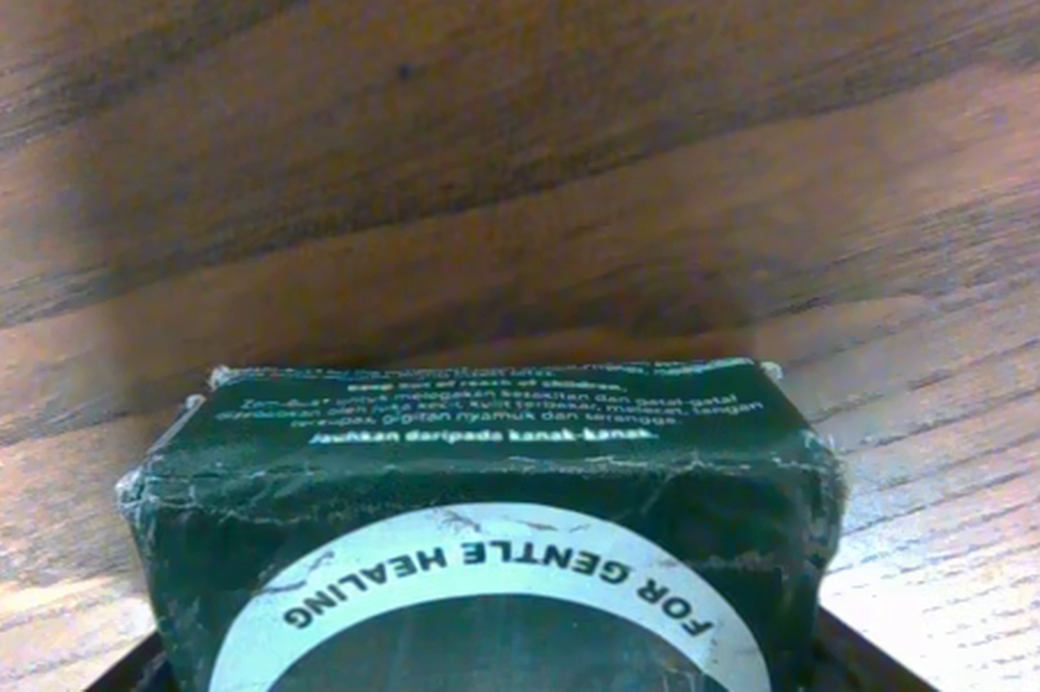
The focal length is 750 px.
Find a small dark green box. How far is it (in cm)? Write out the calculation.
Location: (478, 570)
Endpoints: (146, 577), (819, 577)
Size in the image = 819 - 146 = 673 px
True size ≈ 5.8 cm
Depth = focal length * true size / size in the image = 750 * 5.8 / 673 = 6.5 cm
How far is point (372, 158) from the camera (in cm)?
7.7
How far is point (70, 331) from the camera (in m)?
0.085
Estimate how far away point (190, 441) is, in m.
0.066
